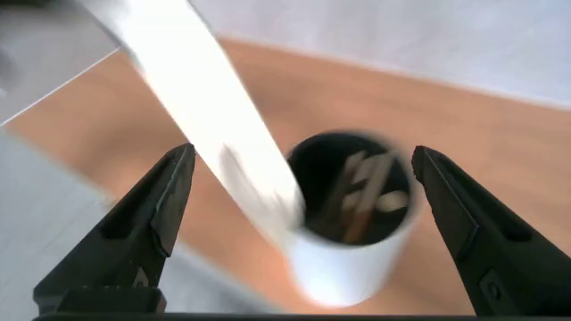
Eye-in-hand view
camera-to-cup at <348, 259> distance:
27.8 cm
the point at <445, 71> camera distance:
65.9 cm
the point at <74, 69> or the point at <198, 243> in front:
the point at <198, 243>
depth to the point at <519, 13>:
51.7 cm
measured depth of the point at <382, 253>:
28.5 cm
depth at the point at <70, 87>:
88.2 cm
